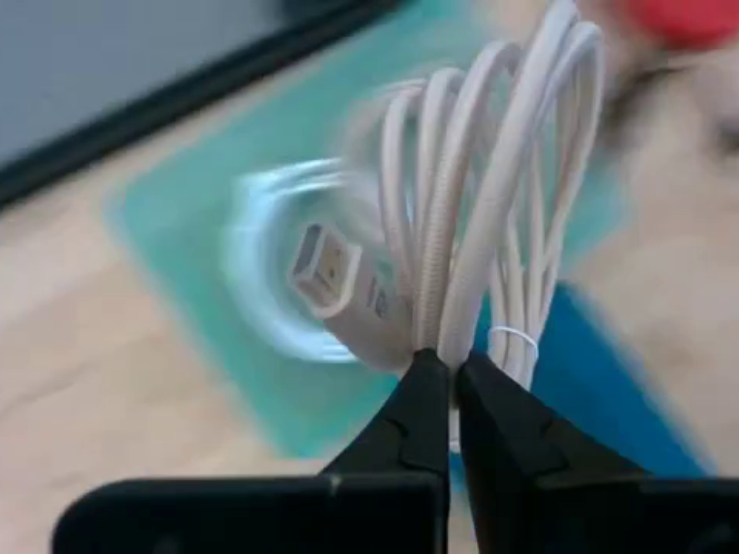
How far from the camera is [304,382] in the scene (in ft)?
1.105

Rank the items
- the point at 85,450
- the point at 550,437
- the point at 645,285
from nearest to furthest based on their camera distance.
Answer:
the point at 550,437, the point at 85,450, the point at 645,285

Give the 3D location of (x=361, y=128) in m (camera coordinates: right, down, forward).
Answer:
(-0.005, -0.105, 0.355)

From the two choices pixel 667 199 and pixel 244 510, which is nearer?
pixel 244 510

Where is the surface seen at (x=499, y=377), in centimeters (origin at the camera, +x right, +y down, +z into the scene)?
(2.4, 1.8, 9.0)

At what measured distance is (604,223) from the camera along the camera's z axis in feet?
1.204

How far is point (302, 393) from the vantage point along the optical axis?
0.336 meters

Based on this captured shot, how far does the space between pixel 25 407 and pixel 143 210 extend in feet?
0.475

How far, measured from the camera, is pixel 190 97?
1.133ft

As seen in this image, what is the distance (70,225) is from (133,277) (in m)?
0.055

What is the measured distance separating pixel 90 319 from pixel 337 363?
0.539ft

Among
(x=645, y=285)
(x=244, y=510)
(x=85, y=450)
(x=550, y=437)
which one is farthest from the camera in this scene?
(x=645, y=285)

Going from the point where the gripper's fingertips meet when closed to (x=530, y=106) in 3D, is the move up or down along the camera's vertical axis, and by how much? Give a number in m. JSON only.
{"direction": "up", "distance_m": 0.055}

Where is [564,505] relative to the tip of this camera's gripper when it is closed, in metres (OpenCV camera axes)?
(0.003, 0.003, -0.060)

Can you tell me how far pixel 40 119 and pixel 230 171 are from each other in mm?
128

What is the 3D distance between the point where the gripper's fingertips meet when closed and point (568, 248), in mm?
289

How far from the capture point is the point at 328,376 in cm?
33.8

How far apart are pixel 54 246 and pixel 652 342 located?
0.424 m

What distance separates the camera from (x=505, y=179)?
0.099 meters

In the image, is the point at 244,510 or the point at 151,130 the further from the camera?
the point at 151,130

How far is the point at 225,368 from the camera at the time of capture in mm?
336

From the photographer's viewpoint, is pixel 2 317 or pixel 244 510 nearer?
pixel 244 510

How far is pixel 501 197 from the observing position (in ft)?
0.327

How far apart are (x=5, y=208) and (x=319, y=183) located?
0.678 feet

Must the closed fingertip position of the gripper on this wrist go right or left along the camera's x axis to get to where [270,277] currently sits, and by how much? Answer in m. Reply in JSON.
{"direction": "left", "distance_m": 0.083}

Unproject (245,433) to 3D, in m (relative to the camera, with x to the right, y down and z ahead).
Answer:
(-0.081, 0.103, 0.331)

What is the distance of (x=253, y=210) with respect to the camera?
342mm
